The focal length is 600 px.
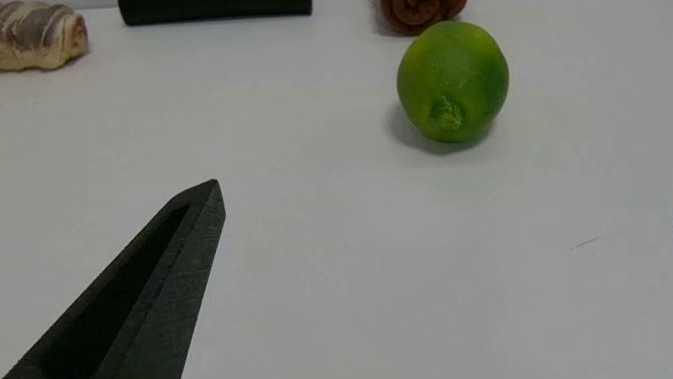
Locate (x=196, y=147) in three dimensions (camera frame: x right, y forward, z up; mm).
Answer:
(-89, 395, 26)

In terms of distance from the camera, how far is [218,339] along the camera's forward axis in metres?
0.253

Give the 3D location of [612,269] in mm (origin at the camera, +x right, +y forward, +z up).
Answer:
(125, 256, -36)

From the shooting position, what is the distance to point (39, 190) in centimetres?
37.2

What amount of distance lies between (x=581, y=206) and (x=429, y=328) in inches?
4.50

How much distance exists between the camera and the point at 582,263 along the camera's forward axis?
0.861 feet

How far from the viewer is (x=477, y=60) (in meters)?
0.329

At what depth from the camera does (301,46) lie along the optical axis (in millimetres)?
521

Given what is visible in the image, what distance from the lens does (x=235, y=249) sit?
303 mm

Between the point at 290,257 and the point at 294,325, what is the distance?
0.149 ft

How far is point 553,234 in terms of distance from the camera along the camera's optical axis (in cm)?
28.2

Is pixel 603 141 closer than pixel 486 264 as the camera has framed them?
No

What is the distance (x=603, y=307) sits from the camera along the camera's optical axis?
0.240 metres

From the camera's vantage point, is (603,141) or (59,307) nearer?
(59,307)

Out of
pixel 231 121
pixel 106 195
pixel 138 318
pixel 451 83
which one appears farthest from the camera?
pixel 231 121

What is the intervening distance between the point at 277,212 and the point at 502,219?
119 mm

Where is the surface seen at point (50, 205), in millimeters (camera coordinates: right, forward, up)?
(-162, 357, -10)

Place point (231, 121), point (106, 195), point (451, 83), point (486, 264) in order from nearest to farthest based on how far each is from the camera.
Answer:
point (486, 264), point (451, 83), point (106, 195), point (231, 121)

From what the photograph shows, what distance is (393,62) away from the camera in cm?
47.5

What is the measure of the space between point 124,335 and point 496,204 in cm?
25.2

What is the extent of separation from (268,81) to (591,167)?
25.3 centimetres

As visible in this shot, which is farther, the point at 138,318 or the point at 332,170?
the point at 332,170

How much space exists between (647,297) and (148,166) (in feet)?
0.955
